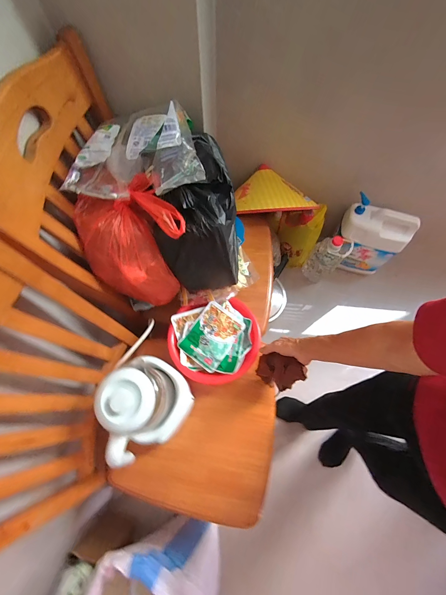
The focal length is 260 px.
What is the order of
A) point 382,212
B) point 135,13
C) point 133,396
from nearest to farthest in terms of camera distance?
point 133,396 < point 135,13 < point 382,212

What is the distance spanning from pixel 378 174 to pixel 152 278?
138.3 centimetres

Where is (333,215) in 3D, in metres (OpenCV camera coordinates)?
(0.710, -0.528, 1.656)

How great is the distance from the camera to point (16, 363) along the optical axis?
0.406m

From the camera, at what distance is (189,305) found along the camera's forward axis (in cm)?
68.1

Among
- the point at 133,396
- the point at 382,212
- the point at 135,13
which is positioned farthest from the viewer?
the point at 382,212

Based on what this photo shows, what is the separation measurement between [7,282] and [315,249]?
1.027 meters

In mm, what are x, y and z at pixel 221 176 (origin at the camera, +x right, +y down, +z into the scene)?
(-2, -245, 518)

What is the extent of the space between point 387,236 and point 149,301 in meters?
0.942

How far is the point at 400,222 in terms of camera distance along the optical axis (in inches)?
38.87

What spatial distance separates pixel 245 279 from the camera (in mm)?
681

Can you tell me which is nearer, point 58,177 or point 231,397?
point 58,177

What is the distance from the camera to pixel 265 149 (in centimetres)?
127.5

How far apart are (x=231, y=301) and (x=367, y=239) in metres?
0.714

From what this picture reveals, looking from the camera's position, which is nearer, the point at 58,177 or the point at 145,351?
the point at 58,177

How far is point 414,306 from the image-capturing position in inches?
75.60

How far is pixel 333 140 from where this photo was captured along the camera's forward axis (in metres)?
1.087

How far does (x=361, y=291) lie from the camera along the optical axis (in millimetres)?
1877

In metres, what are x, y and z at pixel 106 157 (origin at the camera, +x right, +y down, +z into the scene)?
(-0.216, -0.261, 0.476)

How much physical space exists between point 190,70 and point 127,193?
326mm

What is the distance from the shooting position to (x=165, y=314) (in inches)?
31.38

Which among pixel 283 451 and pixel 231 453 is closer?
pixel 231 453

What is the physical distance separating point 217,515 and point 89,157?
2.620ft
